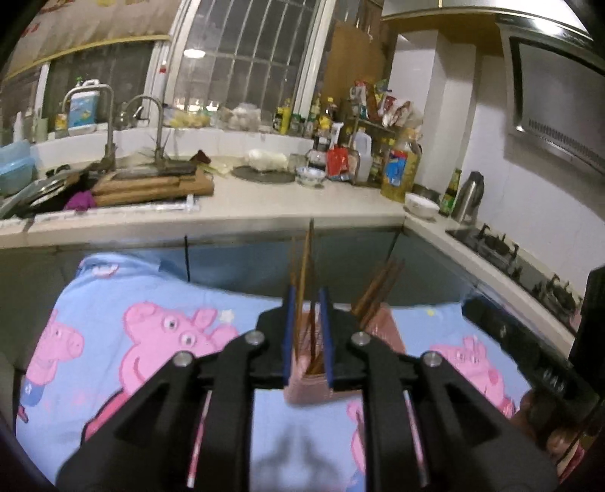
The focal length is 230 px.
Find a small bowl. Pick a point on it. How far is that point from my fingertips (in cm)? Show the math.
Where the fingertips would meet: pixel (306, 300), depth ≈ 13.1 cm
Small bowl: pixel (309, 175), depth ≈ 84.0 cm
Ahead = object depth − fingertip depth = 84.0 − 13.1 = 70.9 cm
Right of the fingertips ≈ 1.2 cm
Down from the fingertips ≈ -27.0 cm
Distance = √(ahead² + right² + down²) = √(70.9² + 1.2² + (-27.0)²) = 75.9 cm
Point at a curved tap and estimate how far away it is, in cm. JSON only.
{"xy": [160, 125], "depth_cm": 63.3}
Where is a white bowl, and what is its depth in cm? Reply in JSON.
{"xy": [422, 204], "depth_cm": 79.0}
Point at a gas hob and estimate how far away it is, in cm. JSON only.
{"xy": [499, 246], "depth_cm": 69.5}
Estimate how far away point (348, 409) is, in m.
0.277
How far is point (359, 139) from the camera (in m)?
1.013
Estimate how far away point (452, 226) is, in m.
0.856
